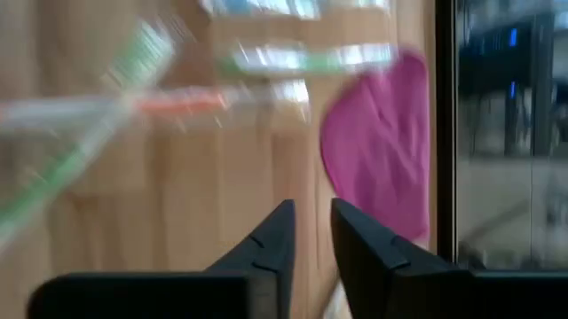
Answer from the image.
[request] I want to know how far the point at (261, 175) is from the point at (334, 42). Give it in millimeters.
[reply] 143 mm
[request] Need the farther of the point at (332, 268) and the point at (289, 167) from the camera.
[reply] the point at (332, 268)
[request] Taking 120 mm as the threshold, is the point at (261, 175) beyond it from the camera?
[reply] yep
[request] Which is further off, the point at (31, 37) or the point at (322, 164)?
[reply] the point at (322, 164)
[request] From the point at (31, 37), how far is the point at (322, 164), in millimeters?
[reply] 204 mm
